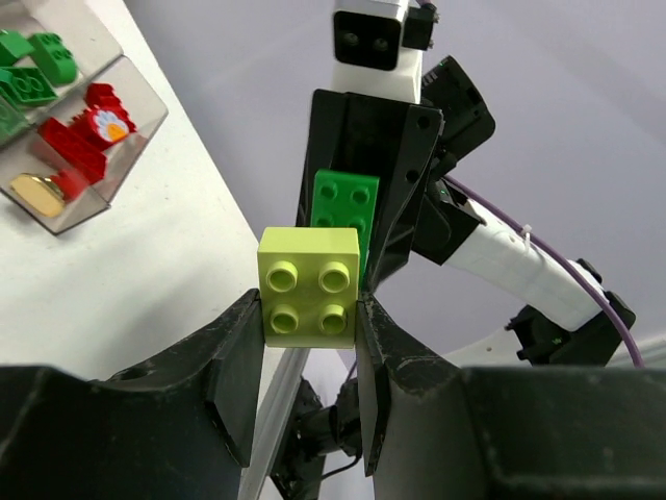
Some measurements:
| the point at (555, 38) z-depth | 61.4 centimetres |
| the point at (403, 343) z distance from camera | 9.3 centimetres |
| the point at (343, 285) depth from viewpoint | 12.5 centimetres |
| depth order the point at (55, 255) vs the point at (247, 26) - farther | The point at (247, 26) |
